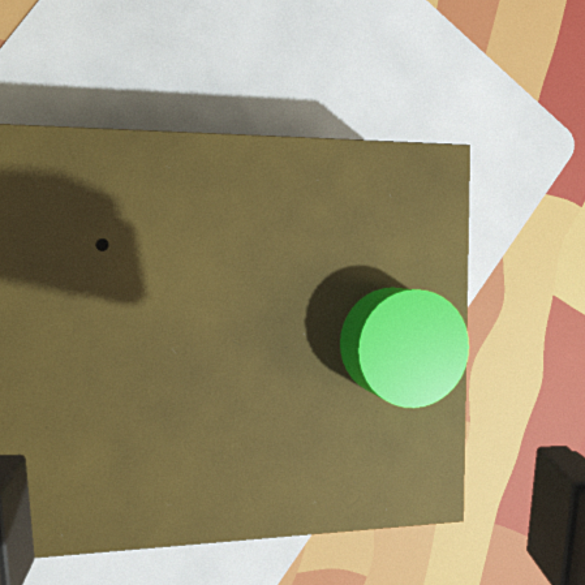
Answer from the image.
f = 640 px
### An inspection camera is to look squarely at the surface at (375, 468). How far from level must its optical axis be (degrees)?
90 deg.

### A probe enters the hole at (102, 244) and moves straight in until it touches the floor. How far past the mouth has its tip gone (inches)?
0.4 inches.

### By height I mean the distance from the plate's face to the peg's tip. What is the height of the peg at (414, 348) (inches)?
0.8 inches.

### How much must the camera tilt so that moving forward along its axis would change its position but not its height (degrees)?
74 deg.

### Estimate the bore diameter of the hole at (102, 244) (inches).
0.2 inches.

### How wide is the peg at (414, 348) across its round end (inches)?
1.7 inches.

